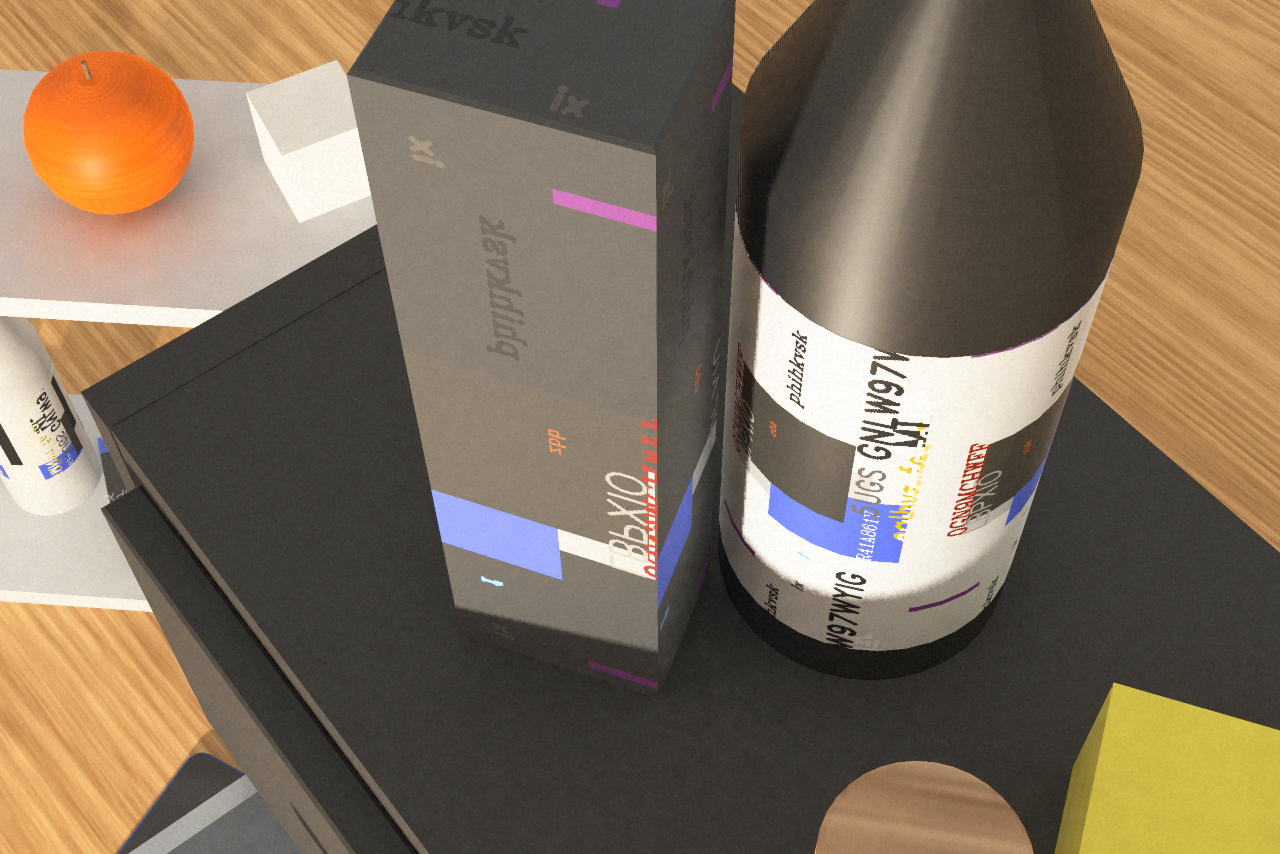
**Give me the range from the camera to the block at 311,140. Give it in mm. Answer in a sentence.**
I'd say 829 millimeters.

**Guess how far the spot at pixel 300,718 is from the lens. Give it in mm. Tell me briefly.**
About 413 millimeters.

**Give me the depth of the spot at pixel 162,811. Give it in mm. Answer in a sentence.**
The camera is 1017 millimeters from the spot at pixel 162,811.

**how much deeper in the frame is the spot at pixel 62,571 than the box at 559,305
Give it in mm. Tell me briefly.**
Around 816 millimeters, I think.

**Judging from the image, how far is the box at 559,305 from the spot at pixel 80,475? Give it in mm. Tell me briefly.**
Close to 900 millimeters.

